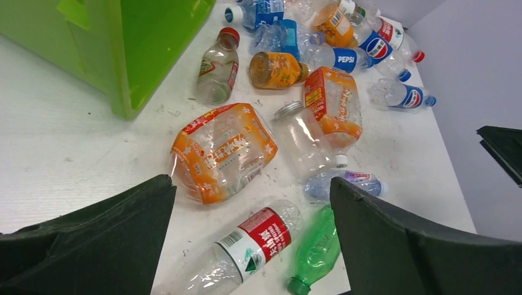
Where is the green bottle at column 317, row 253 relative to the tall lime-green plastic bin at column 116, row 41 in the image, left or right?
right
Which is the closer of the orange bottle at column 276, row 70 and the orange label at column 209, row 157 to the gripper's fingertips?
orange label
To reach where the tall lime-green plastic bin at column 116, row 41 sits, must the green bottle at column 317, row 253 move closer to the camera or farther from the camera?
closer
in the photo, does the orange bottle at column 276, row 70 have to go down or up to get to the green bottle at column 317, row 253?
down
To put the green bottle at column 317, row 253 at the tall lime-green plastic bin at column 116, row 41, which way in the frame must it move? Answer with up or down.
up
